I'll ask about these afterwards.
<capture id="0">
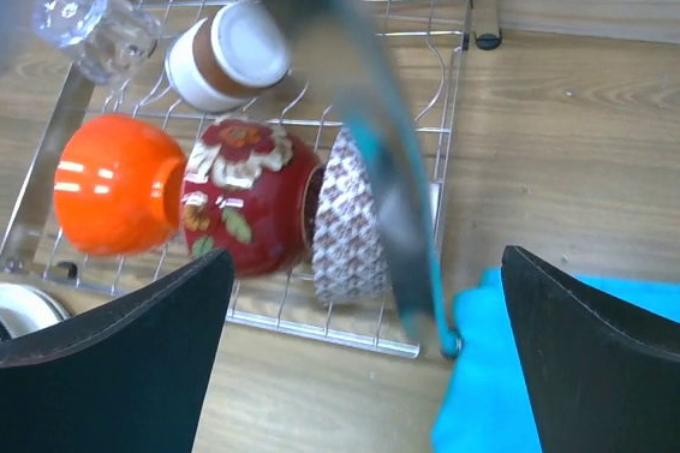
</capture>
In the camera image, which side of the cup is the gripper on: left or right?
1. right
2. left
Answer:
1
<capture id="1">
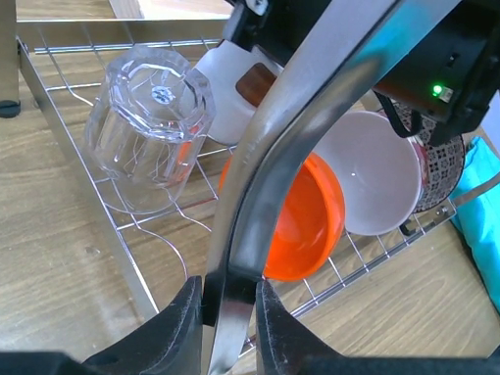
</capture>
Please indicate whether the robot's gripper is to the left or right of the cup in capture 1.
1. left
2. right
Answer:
2
